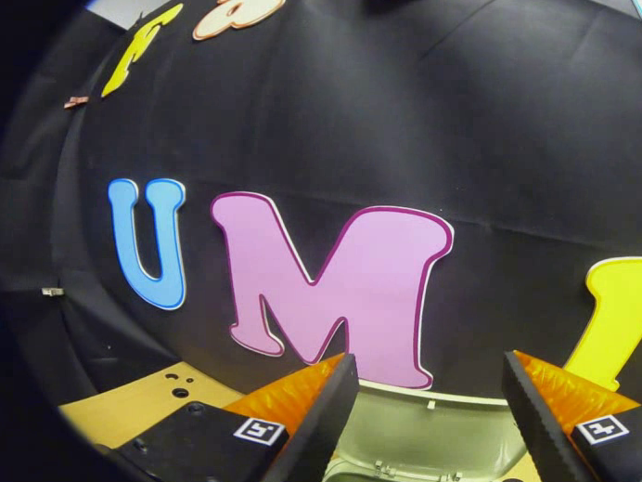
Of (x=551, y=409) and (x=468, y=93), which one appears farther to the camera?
(x=468, y=93)

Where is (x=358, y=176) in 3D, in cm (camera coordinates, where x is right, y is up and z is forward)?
(4.1, 8.3, 33.5)

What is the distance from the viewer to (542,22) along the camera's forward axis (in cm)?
18.6

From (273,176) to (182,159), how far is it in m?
0.22

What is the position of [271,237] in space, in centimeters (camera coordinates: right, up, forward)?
(-6.9, 0.5, 40.8)

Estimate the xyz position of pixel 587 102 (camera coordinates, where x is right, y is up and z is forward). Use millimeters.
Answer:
(266, 174, 189)

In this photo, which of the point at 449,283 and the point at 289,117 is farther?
the point at 289,117

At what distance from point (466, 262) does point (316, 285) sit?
0.19 metres

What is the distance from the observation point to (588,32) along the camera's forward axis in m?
0.16

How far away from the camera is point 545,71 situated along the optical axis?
0.673ft

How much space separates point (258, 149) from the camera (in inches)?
15.59

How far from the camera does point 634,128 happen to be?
0.538 feet

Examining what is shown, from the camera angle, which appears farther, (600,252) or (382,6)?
(382,6)

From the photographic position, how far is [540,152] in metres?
0.23

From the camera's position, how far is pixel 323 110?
341mm

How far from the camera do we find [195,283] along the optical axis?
53.1cm

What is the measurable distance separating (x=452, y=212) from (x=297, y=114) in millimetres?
240

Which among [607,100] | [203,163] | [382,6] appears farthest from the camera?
[203,163]

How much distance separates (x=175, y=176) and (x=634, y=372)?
0.83 meters

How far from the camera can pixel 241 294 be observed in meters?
0.47

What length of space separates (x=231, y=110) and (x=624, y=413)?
524mm

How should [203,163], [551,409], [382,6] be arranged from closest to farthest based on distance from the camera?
[551,409] < [382,6] < [203,163]

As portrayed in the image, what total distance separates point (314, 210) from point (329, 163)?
66 millimetres
